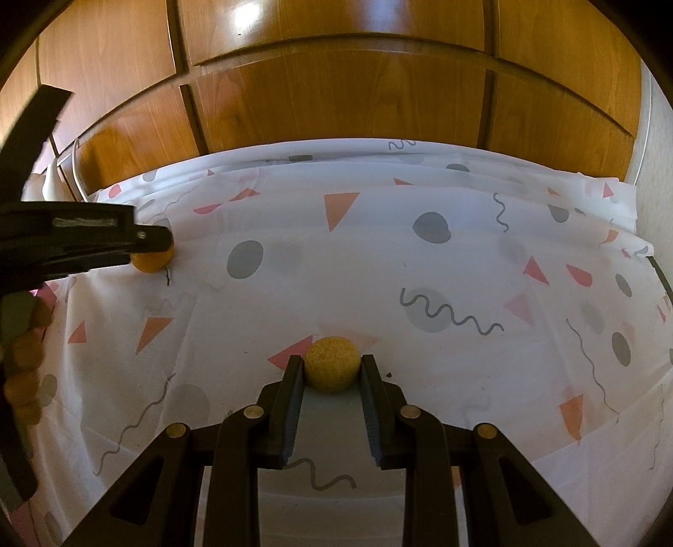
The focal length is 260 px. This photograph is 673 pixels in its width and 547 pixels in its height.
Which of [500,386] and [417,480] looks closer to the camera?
[417,480]

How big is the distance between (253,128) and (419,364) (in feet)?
1.055

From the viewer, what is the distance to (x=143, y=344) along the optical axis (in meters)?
0.135

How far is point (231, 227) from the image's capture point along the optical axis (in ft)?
0.618

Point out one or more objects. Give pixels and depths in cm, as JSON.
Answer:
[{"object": "white tablecloth", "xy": [420, 261], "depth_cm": 16.1}]

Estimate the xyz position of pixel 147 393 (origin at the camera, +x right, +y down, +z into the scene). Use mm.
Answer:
(-105, 58, 113)

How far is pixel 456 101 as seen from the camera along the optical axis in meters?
0.222

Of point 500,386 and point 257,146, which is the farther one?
point 257,146

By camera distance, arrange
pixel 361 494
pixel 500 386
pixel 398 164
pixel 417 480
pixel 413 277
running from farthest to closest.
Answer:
pixel 398 164
pixel 413 277
pixel 500 386
pixel 361 494
pixel 417 480

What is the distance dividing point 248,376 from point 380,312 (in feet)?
0.260

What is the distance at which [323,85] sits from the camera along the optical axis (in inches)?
9.01

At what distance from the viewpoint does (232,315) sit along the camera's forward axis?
0.484 feet

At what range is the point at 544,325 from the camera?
0.123 meters

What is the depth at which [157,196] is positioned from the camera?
10.95 inches

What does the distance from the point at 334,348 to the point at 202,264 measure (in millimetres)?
126

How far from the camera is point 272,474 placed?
90 millimetres

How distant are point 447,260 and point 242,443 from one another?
15.7cm

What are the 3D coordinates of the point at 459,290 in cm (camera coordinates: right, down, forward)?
(8.0, -0.2, 14.6)
